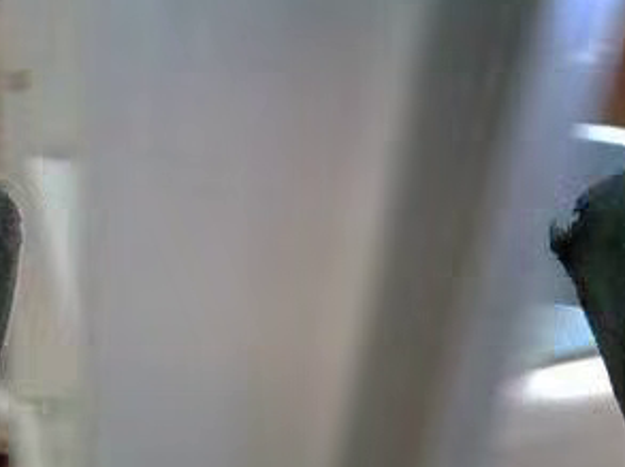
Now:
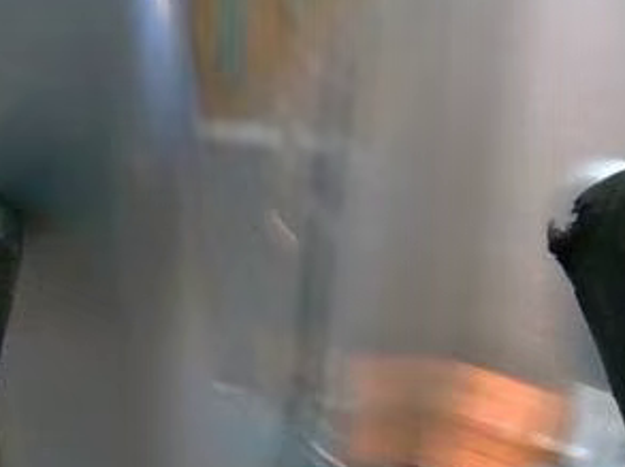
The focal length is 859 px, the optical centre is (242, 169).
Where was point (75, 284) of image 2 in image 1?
[175, 43]
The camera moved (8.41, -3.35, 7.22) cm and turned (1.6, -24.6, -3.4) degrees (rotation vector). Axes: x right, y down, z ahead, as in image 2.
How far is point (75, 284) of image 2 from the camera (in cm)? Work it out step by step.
Match in image 1: (175, 43)
Lens distortion: small
Without the rotation = (175, 43) rotated by (-1.6, 24.6, 3.4) degrees = (564, 68)
Shift in x = 564 − 75 = 489 px
Pixels from centre = 564 − 242 = 322 px
Depth = (focal length × move right − pixels from centre × move ahead) ÷ shift = (859 × 8.41 − 322 × 7.22) ÷ 489 = (7224.19 − 2324.84) ÷ 489 = 4899.35 ÷ 489 = 10.0 cm
